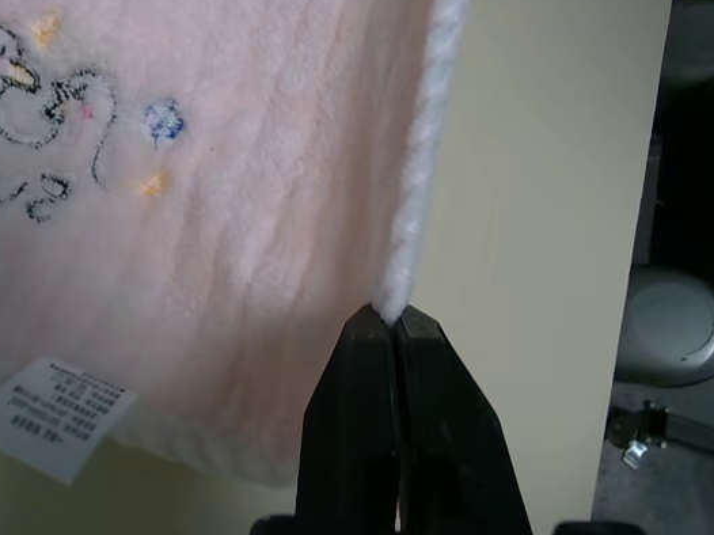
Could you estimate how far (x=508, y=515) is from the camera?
0.065 meters

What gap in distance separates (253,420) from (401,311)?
0.176 ft

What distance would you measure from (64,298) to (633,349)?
38.4cm

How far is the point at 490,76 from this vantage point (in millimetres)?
197

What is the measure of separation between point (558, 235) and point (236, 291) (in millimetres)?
126

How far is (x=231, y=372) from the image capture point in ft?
0.444

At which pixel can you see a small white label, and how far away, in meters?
(48, 413), 0.120 meters

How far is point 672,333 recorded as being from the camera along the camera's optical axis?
392mm

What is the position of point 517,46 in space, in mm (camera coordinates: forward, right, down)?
(204, 60, -83)

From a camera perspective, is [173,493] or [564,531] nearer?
[564,531]

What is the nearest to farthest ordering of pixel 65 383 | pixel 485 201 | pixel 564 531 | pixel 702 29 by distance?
1. pixel 564 531
2. pixel 65 383
3. pixel 485 201
4. pixel 702 29

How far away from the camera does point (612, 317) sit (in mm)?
211

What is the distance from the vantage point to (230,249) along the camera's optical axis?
0.138 m

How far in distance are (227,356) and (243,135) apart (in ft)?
0.192

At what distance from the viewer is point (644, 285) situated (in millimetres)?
408

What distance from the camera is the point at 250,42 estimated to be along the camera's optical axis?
14.6 cm

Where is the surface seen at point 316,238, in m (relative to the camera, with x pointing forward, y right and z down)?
(0.139, -0.010, -0.007)

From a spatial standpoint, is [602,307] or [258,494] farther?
[602,307]
